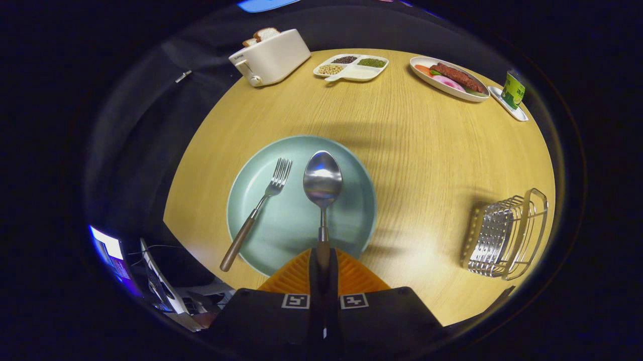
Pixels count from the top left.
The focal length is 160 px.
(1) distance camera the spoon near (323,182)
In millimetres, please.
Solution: about 163 millimetres
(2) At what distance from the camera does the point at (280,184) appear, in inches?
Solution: about 8.6 inches
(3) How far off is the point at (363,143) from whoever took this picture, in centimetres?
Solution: about 21.5 centimetres
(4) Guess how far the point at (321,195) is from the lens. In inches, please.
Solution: about 6.4 inches
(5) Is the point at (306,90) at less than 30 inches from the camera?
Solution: yep
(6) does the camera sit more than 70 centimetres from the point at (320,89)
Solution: nope
